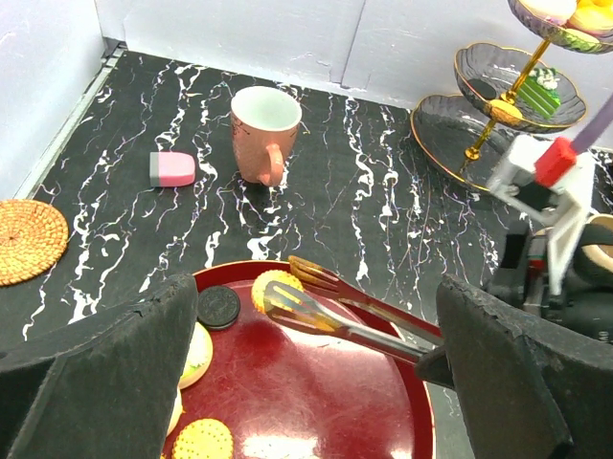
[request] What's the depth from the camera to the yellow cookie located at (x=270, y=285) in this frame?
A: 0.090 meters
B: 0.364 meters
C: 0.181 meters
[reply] B: 0.364 meters
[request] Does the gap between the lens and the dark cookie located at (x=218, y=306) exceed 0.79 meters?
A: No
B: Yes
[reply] A: No
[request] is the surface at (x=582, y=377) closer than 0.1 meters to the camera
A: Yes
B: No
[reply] A: Yes
